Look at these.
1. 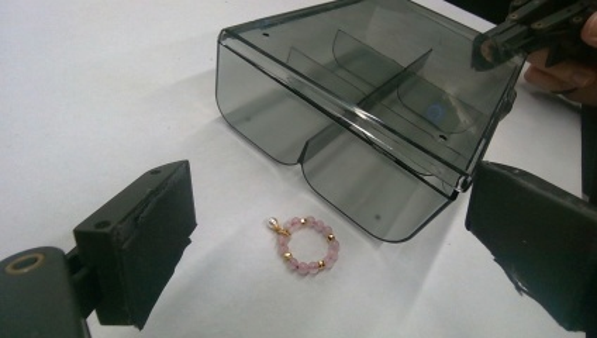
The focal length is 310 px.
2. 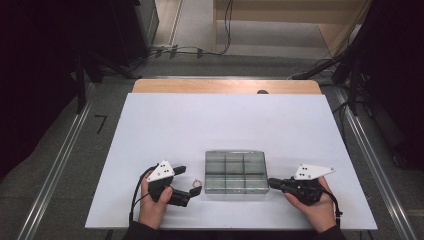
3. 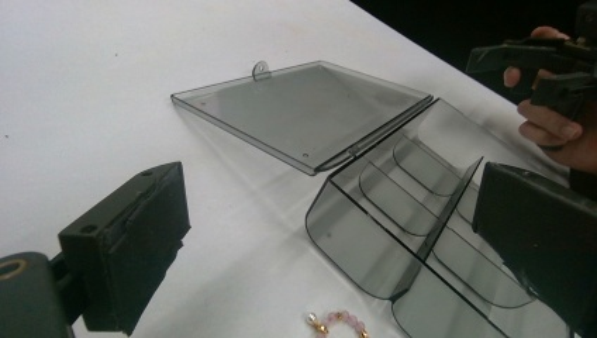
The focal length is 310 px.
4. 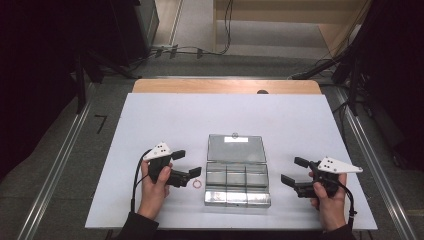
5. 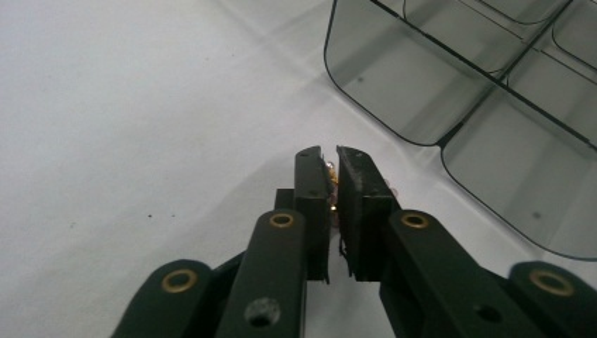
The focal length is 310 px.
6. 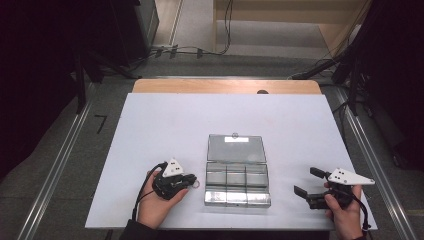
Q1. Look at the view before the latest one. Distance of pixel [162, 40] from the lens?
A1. 14.0 cm.

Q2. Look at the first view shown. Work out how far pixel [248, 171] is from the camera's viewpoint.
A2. 15.3 cm.

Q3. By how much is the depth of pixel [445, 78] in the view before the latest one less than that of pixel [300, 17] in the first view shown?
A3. 3.1 cm.

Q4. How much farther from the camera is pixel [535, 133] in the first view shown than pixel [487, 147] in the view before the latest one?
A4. 13.6 cm.

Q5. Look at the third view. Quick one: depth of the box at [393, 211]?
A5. 21.1 cm.

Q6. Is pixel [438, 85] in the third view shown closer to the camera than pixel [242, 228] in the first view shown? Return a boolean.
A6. False

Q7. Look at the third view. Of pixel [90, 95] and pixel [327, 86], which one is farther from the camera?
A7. Pixel [327, 86].

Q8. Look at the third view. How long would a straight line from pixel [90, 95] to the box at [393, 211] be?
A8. 21.2 cm.

